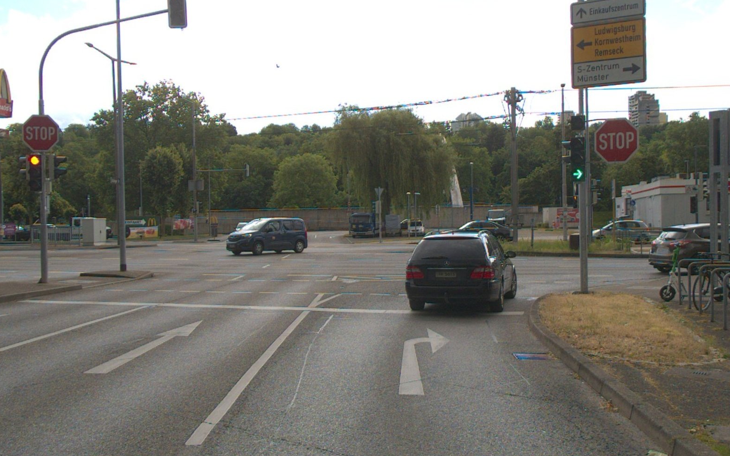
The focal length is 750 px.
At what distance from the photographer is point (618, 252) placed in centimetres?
3111

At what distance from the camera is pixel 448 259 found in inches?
531

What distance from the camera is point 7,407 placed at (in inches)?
254

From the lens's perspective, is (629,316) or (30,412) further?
(629,316)

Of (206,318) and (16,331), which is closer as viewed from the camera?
(16,331)

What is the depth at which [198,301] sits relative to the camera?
54.5 feet

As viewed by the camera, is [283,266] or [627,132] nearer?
[627,132]

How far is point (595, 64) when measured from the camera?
1562cm

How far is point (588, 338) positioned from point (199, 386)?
5532 mm

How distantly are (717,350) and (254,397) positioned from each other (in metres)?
6.46

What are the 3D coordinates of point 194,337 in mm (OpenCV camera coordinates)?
(-2422, 1490, 10709)

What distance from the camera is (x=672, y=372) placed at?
8.51 meters

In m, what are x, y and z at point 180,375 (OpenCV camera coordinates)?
(-1.97, 1.50, 8.07)

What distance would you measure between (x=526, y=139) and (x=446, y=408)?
3741 centimetres

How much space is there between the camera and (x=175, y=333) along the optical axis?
36.8 ft

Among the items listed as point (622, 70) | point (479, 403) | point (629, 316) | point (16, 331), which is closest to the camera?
point (479, 403)

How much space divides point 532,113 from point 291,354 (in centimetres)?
3535

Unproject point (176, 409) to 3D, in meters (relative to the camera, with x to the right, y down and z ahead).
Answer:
(-1.62, 1.48, 6.49)

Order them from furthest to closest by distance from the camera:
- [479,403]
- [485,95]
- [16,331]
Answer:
[485,95] > [16,331] > [479,403]

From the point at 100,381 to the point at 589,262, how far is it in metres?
23.8

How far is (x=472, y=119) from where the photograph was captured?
43.4m

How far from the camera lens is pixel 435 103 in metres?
36.7

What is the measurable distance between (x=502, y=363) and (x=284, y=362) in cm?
260
